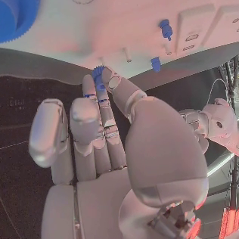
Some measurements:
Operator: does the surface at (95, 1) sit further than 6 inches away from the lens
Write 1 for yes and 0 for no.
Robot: 0
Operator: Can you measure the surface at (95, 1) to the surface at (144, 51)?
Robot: approximately 5.2 inches
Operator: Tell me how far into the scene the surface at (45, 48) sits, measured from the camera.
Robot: approximately 3.7 inches
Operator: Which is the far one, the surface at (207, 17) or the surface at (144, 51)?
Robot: the surface at (144, 51)
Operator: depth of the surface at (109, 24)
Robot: approximately 3.6 inches
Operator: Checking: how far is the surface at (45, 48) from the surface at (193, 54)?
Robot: approximately 13.0 inches
